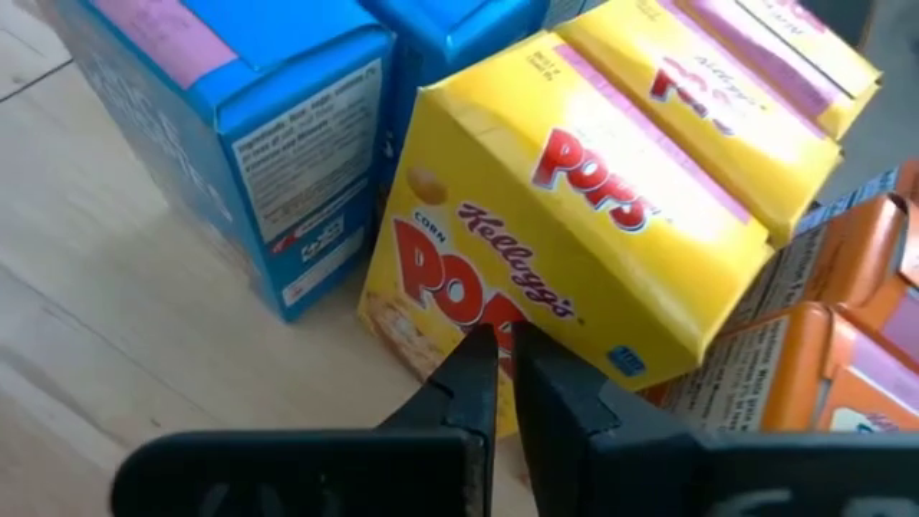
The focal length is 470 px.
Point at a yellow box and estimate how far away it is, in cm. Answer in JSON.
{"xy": [563, 227], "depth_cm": 8.3}
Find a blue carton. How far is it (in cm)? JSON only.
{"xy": [237, 84], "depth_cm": 8.1}
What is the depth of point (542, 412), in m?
0.080
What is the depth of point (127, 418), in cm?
19.5
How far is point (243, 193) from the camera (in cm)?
9.6
